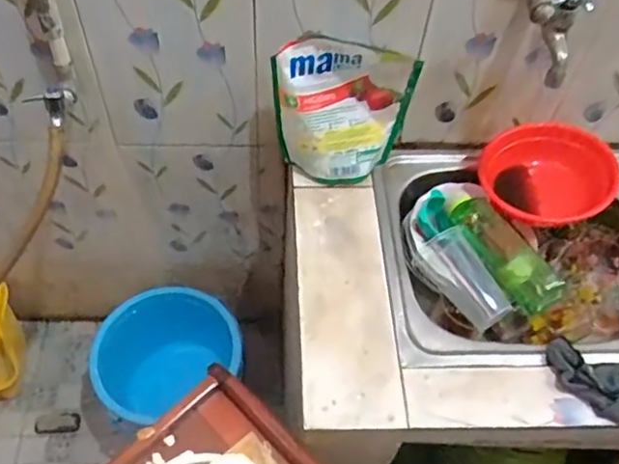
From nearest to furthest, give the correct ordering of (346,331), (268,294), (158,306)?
(346,331)
(158,306)
(268,294)

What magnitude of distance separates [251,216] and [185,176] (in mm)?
168

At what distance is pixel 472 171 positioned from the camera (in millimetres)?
965

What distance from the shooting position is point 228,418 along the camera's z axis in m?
0.808

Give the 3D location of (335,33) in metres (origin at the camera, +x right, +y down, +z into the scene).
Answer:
(0.036, -0.284, 0.839)

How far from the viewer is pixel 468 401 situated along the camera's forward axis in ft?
2.513

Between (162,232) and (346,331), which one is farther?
(162,232)

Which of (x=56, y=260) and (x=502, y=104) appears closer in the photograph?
(x=502, y=104)

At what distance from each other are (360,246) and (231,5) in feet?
1.286

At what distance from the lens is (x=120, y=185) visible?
1.091 metres

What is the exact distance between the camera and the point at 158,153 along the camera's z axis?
40.33 inches

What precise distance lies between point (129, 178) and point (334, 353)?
1.761 ft

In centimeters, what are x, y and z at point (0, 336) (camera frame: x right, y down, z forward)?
(-68.8, 23.2, 127.0)

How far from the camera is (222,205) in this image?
1.149 meters

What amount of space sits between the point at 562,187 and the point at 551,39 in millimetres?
283

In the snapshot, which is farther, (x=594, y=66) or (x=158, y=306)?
(x=158, y=306)

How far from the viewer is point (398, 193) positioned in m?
0.960

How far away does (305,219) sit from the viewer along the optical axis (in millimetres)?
904

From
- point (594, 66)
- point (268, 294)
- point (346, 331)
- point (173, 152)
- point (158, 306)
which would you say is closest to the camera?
point (346, 331)

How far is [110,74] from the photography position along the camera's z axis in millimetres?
878

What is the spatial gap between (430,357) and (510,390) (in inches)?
4.21

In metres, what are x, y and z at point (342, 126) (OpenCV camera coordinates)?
(0.049, -0.158, 0.884)

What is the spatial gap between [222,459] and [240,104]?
560 mm
